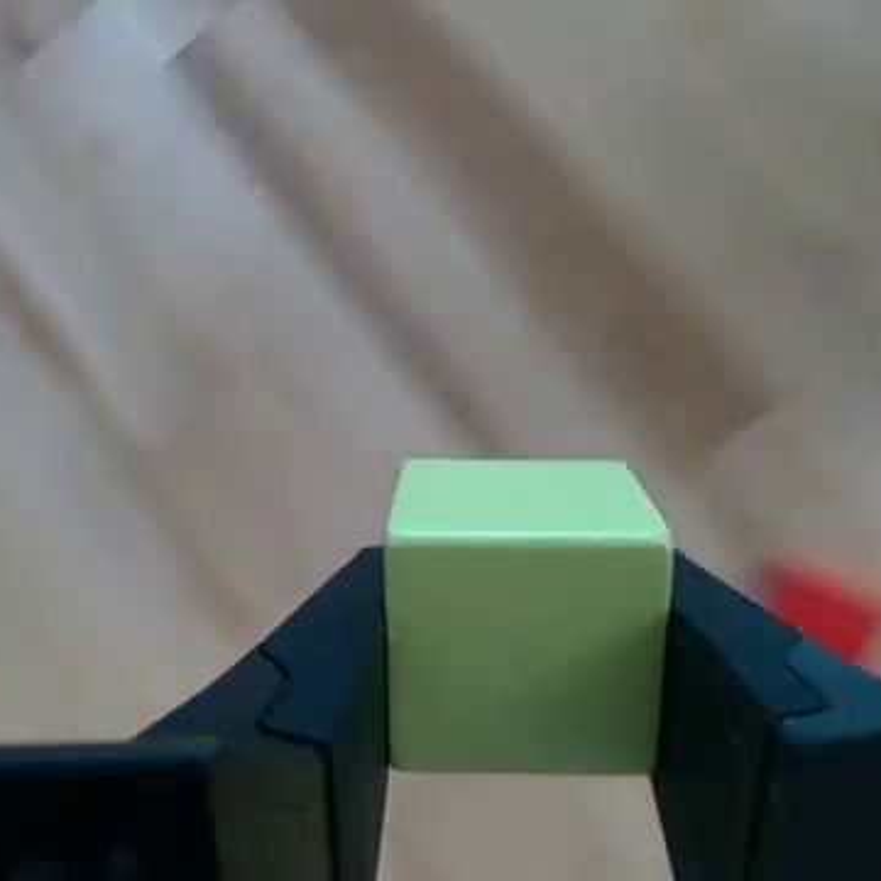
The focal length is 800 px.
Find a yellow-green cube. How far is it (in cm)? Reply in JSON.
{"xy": [527, 549], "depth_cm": 8.5}
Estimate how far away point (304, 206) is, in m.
0.277
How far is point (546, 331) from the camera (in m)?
0.258
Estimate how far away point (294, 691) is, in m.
0.066
